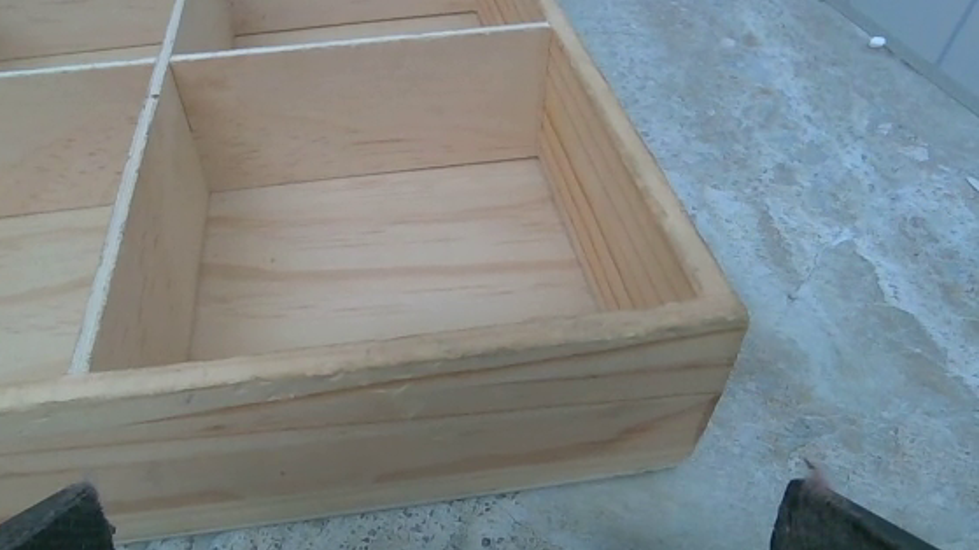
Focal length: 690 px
1. Tell me if the tool tip is pointed at the wooden tray located at <268, 216> with no more than 37mm of miss.
No
2. How far must I push the gripper forward so the fingertips line up with the wooden tray located at <268, 216>? [mm]
124
